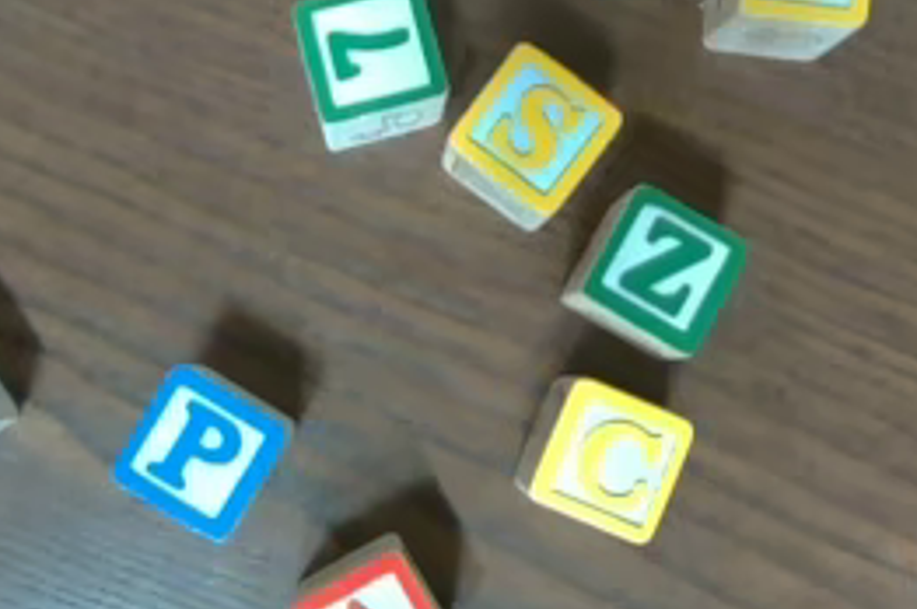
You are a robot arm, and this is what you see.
Operator: In the real world, how wide is the blue block seen at (208, 446)?
Robot: About 3.1 centimeters.
Operator: Estimate the camera's range to the blue block seen at (208, 446).
Robot: About 25.5 centimeters.
